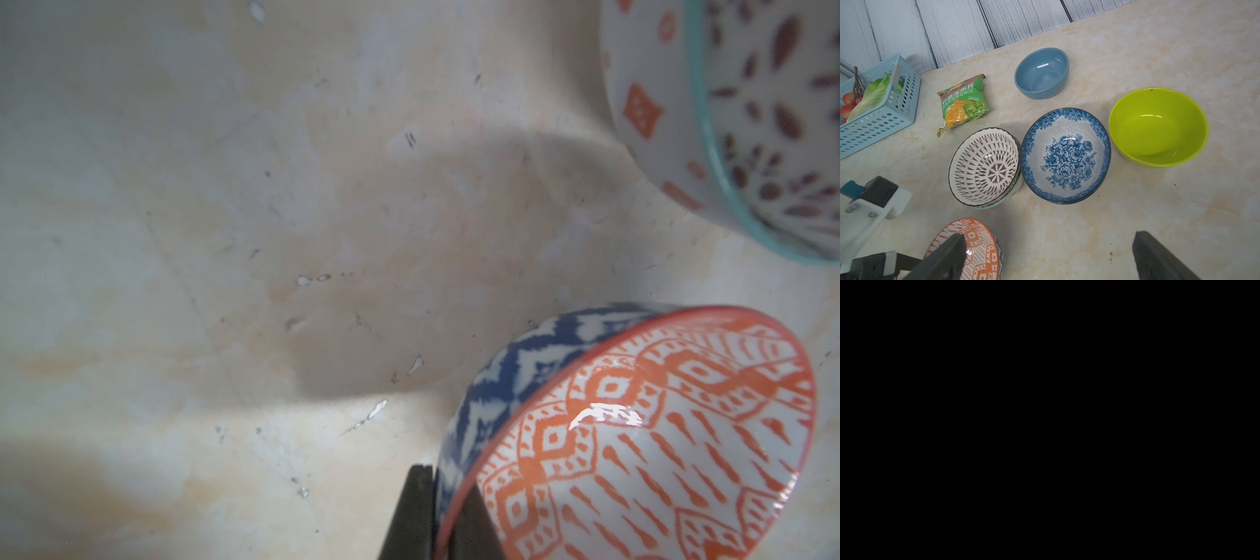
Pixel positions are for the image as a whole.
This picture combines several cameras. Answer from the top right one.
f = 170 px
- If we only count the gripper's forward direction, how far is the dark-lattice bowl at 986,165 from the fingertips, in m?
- 0.172 meters.
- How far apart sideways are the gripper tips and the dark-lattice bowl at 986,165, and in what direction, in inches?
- Left by 4.0 inches.
